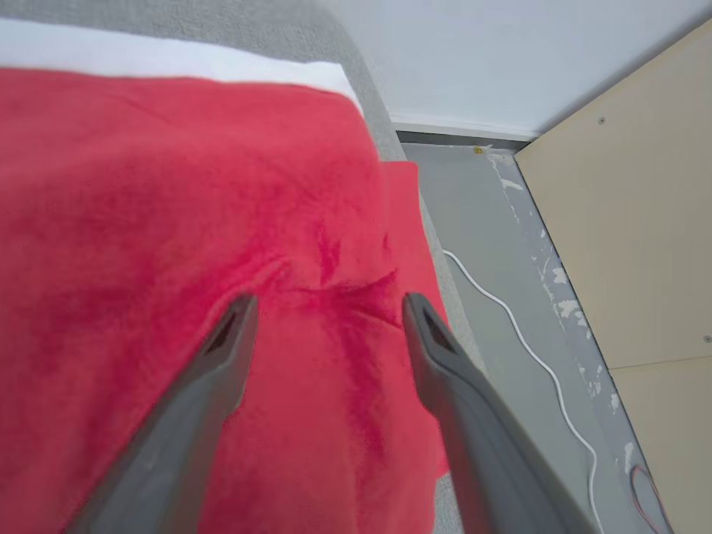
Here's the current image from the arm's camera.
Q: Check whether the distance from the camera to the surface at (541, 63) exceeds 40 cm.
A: Yes
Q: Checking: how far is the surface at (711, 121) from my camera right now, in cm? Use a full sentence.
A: In camera coordinates, the surface at (711, 121) has a depth of 67 cm.
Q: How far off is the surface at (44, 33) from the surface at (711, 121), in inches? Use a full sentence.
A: distance from the surface at (711, 121) to the surface at (44, 33) is roughly 37 in
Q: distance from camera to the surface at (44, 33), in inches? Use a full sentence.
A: The distance between the lens and the surface at (44, 33) is 6 in.
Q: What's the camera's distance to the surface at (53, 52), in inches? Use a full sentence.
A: The distance from the camera to the surface at (53, 52) is 6 in.
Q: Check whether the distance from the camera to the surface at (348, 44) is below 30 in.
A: Yes
